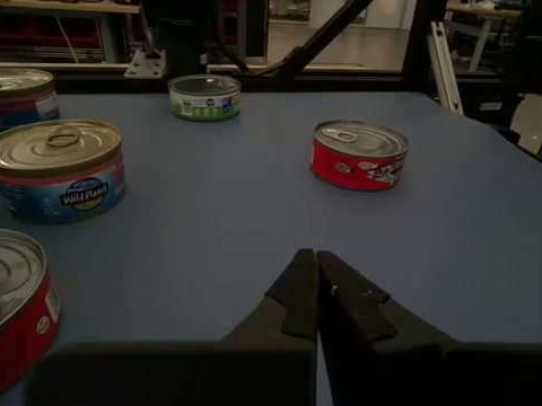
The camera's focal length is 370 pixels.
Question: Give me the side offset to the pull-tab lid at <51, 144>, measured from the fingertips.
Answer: Left by 17.5 cm.

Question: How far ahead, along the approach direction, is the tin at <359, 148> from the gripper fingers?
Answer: 20.5 cm.

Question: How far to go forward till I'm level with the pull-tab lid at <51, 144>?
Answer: 15.4 cm.

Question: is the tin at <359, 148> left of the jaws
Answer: No.

